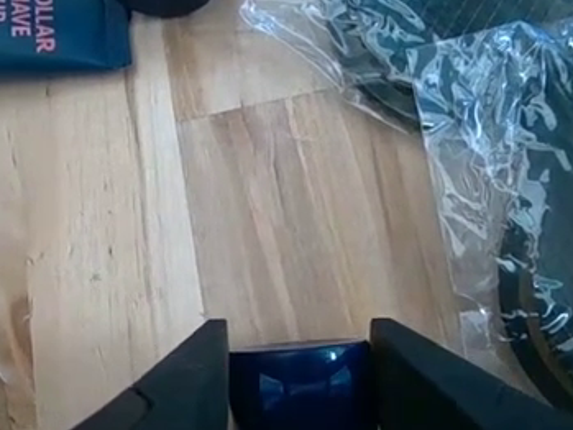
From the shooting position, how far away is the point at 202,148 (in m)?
0.136

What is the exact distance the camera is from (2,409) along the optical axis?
0.392ft

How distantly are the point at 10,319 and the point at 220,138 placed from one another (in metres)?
0.069

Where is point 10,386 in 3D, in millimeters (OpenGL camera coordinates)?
(-66, -41, -121)

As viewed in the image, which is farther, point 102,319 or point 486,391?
point 102,319

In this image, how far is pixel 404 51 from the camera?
0.422 feet

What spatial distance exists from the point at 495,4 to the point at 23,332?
13.3 centimetres

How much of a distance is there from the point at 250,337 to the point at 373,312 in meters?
0.029

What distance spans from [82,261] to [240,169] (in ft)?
0.148

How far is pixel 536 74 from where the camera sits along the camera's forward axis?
0.394ft

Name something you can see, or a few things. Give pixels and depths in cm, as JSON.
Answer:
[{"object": "dark blue tube", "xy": [299, 429], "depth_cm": 8.8}]

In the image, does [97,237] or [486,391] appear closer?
[486,391]

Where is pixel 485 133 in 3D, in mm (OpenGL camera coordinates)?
(44, 18, -123)

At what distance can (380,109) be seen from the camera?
13.3cm

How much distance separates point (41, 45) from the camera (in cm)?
13.7

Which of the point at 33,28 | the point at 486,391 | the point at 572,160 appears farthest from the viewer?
the point at 33,28

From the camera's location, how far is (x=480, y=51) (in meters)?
0.123

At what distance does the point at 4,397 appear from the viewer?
0.120 metres
